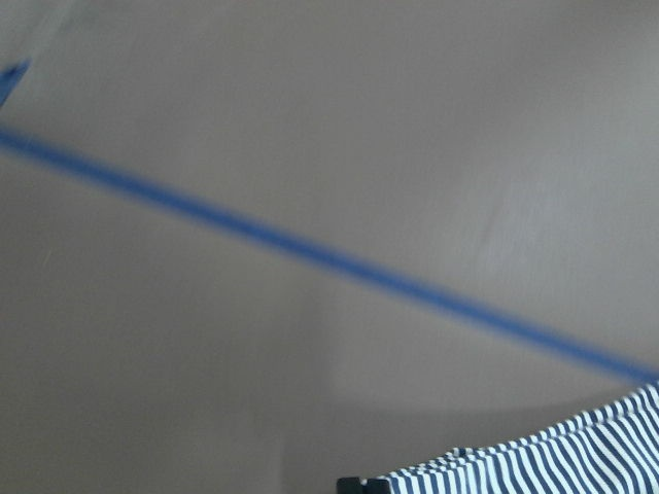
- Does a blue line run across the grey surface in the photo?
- Yes, a blue line runs diagonally across it.
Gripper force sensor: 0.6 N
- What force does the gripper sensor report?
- The gripper sensor reports a force of 0.6 N.
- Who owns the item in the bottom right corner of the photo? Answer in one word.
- Unknown
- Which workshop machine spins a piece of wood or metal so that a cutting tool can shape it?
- A lathe
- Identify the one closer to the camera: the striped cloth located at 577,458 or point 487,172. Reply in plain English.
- The striped cloth located at 577,458 and point 487,172 differ in depth, and the closer of them is the striped cloth located at 577,458.
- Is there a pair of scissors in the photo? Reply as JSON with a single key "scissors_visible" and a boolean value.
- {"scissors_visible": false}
